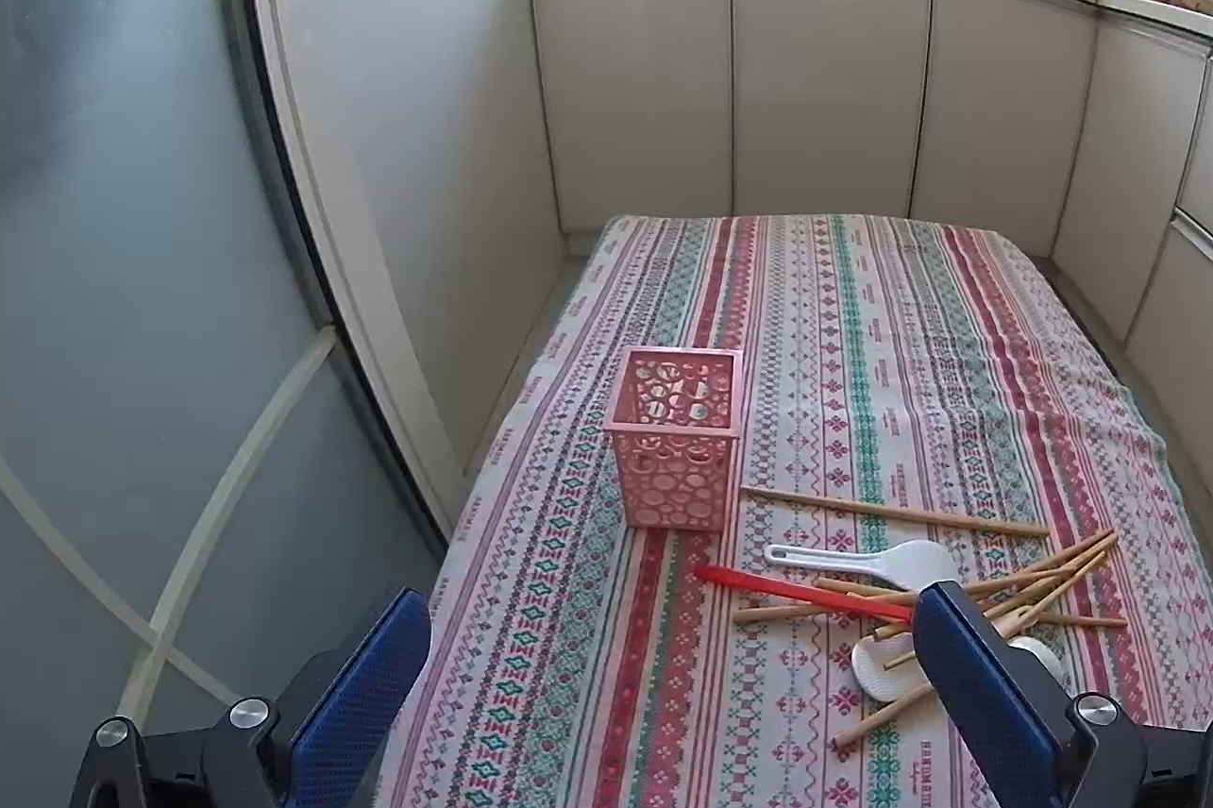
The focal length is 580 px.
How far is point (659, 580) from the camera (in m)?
0.37
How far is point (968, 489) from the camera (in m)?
0.41
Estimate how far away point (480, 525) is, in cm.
40.0
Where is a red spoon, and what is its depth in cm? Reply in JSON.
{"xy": [709, 573], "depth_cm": 36.8}
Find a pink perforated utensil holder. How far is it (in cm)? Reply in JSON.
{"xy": [678, 402], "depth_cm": 40.3}
